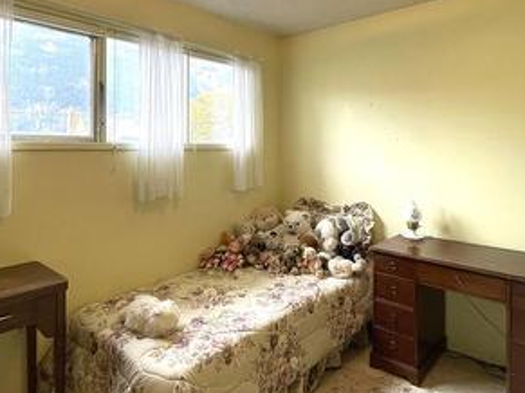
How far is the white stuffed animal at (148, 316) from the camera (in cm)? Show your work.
Opposite edges: (120, 316), (182, 316)
Actual size ~ 28.7 cm
Size in pixels = 182 - 120 = 62 px
Focal length ~ 370 px
Depth = focal length * actual size / size in pixels = 370 * 28.7 / 62 = 171.3 cm
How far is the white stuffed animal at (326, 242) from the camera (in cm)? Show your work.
Opposite edges: (319, 221), (327, 268)
Actual size ~ 34.7 cm
Size in pixels = sqrt((327 - 319)**2 + (268 - 221)**2) = 48 px
Depth = focal length * actual size / size in pixels = 370 * 34.7 / 48 = 267.5 cm
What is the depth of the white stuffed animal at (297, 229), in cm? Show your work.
Opposite edges: (302, 210), (302, 245)
Actual size ~ 27.2 cm
Size in pixels = 245 - 210 = 35 px
Depth = focal length * actual size / size in pixels = 370 * 27.2 / 35 = 287.5 cm
